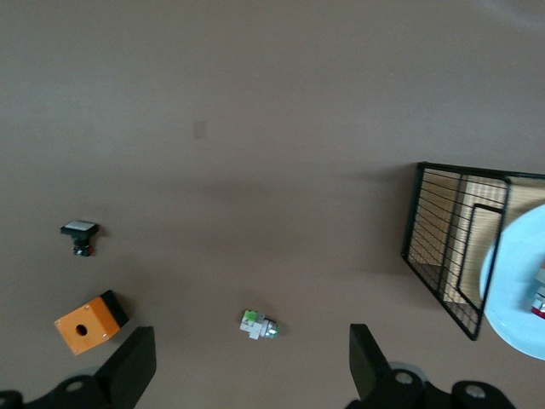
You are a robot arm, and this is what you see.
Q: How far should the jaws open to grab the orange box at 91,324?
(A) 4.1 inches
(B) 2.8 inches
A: (B) 2.8 inches
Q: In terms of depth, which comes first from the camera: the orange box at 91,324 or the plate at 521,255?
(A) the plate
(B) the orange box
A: (A) the plate
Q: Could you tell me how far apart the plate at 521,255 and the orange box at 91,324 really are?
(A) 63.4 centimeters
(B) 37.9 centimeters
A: (A) 63.4 centimeters
